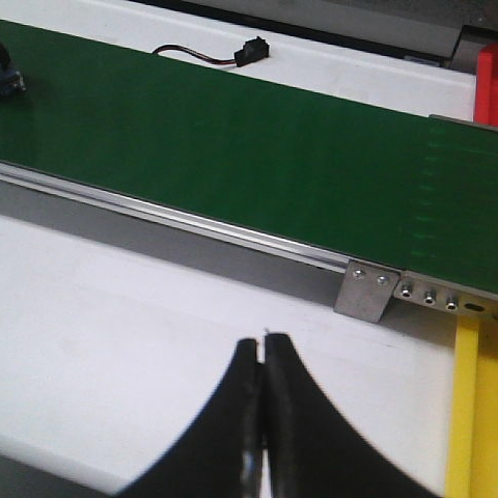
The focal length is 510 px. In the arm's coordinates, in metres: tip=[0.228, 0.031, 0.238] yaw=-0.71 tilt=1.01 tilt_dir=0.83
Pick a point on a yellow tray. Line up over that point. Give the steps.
Yellow tray: pixel (496, 415)
Going straight down, the gripper lands: below the image
Gap right in the image ~ 0.160 m
Gap up in the image ~ 0.066 m
Image right, in the arm's axes = (cos(yaw), sin(yaw)) = (cos(-0.71), sin(-0.71)) = (0.758, -0.652)
Image up, in the arm's axes = (-sin(yaw), cos(yaw)) = (0.652, 0.758)
Move = gap right * image right + gap up * image up = 0.160 * (0.758, -0.652) + 0.066 * (0.652, 0.758) = (0.164, -0.054) m
Goal = tip + move = (0.228, 0.031) + (0.164, -0.054) = (0.392, -0.023) m
Distance to move = sqrt(0.164**2 + (-0.054)**2) = 0.173 m
Lined up before the move (within 0.02 m)? 0.173 >= 0.02, so no
